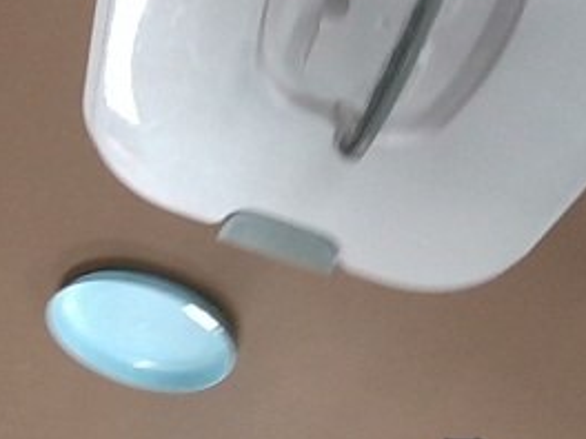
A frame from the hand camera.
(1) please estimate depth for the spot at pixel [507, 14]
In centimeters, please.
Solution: 34.3 centimeters
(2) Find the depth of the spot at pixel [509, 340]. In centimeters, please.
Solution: 76.5 centimeters
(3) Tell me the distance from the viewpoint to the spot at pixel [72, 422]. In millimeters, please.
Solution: 1067 millimeters
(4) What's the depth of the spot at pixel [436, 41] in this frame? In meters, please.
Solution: 0.359 meters
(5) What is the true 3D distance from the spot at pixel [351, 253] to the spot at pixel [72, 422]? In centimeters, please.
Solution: 71.0 centimeters
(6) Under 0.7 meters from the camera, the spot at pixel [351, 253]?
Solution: yes
